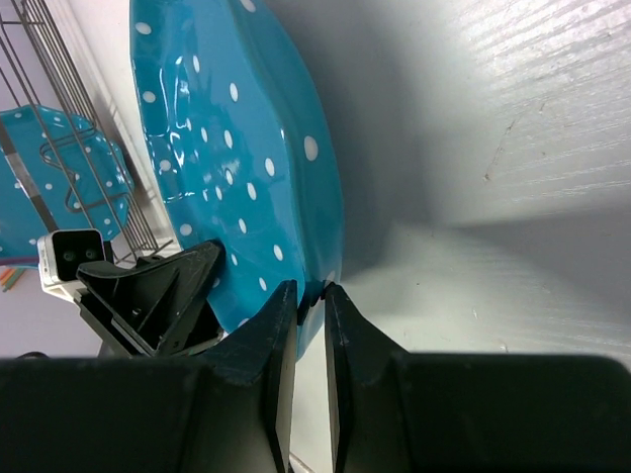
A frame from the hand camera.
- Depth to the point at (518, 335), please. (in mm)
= 144
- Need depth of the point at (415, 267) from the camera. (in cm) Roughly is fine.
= 17
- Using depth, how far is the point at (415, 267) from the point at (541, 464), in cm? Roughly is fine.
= 15
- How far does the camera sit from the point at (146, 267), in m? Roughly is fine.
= 0.26
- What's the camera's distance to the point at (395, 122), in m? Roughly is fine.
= 0.15
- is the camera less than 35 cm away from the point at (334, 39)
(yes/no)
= Yes
